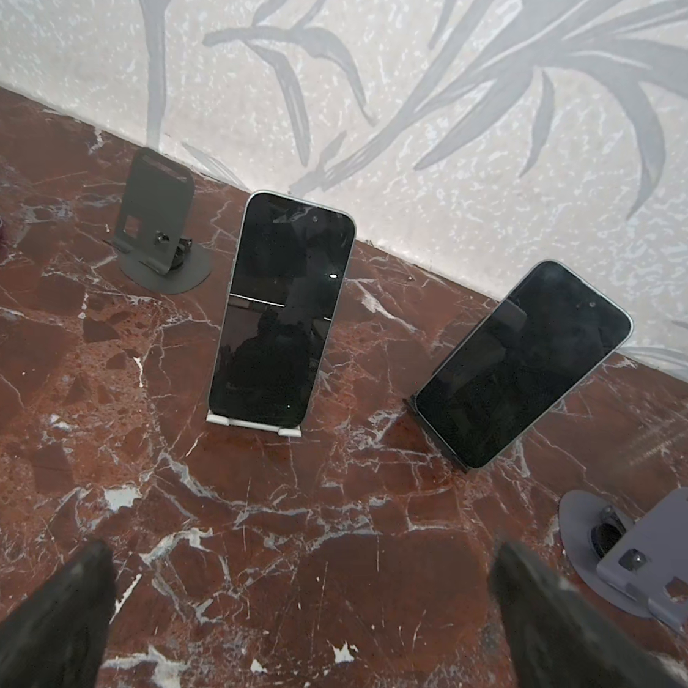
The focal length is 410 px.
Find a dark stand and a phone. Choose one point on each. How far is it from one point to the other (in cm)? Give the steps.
Dark stand: pixel (165, 263), depth ≈ 35.5 cm
Phone: pixel (556, 327), depth ≈ 28.7 cm
Gap in the image plane ≈ 29.8 cm
Depth gap = 35.5 - 28.7 = 6.8 cm
Distance = √(gap in the image plane² + depth gap²) = √(29.8² + 6.8²) = 30.6 cm
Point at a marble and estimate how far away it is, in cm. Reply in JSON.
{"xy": [18, 436], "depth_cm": 26.6}
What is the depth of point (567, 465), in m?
0.373
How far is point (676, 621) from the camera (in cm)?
27.7
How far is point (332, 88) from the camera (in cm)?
46.8
